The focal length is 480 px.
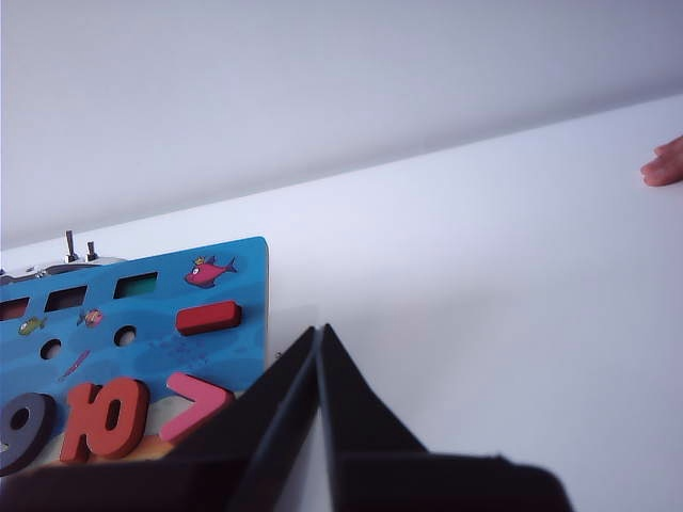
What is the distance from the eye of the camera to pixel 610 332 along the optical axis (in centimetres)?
29.5

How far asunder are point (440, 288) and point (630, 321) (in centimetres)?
12.1

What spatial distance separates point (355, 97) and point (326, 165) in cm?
9.1

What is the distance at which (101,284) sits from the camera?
30.6 cm

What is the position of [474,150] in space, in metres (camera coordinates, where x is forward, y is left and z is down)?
(0.513, -0.134, -0.109)

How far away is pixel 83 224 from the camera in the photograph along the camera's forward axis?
0.64 m

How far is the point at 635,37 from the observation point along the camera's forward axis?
500 mm

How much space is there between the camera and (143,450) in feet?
0.78

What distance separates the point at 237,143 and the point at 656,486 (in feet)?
1.67

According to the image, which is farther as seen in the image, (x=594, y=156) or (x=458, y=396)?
(x=594, y=156)

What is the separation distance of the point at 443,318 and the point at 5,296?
0.29m

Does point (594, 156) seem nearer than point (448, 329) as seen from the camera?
No

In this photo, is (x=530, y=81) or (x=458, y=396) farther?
(x=530, y=81)

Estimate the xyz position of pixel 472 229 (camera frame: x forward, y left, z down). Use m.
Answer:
(0.401, -0.103, -0.020)

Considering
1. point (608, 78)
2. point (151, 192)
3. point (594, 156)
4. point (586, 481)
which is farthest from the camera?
point (151, 192)

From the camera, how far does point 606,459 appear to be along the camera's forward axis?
0.24 meters

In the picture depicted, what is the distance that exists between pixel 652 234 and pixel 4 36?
2.045ft

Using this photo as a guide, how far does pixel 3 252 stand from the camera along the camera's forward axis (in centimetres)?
63.5

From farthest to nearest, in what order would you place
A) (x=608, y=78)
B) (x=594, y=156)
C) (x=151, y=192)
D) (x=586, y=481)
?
(x=151, y=192) → (x=608, y=78) → (x=594, y=156) → (x=586, y=481)

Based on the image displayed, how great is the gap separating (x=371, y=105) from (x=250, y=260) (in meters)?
0.32

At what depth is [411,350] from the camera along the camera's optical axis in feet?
1.04

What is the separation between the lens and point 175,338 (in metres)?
0.27

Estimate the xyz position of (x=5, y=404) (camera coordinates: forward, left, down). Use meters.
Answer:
(0.269, 0.190, 0.083)
